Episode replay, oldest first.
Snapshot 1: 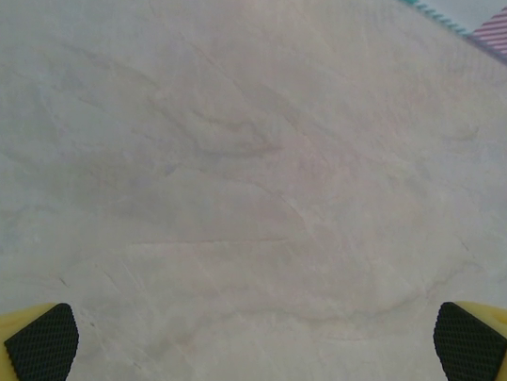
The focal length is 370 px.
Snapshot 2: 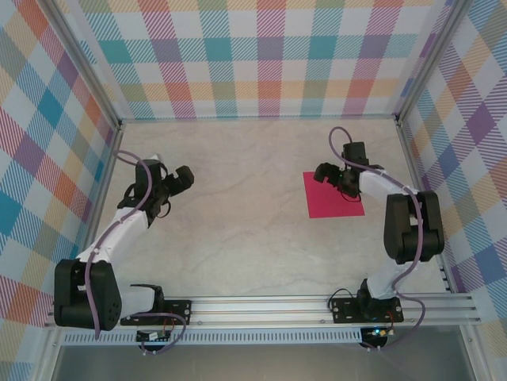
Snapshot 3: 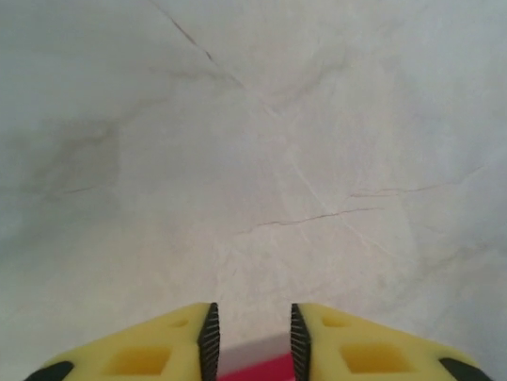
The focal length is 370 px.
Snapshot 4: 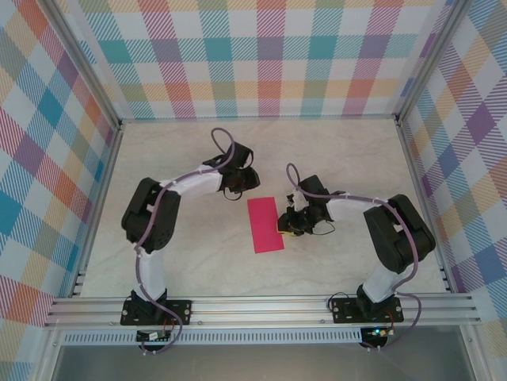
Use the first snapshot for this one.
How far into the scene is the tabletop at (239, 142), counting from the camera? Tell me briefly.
The depth is 26.4 centimeters.
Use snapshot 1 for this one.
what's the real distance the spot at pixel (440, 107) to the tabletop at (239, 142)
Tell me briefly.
roughly 22.8 centimeters
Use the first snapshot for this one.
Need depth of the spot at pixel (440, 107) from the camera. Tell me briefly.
It's 36.7 centimeters away.
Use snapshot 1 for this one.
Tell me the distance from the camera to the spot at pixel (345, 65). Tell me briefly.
Roughly 33.2 centimeters.
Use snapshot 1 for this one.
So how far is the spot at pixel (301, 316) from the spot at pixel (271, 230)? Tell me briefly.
About 5.9 centimeters apart.
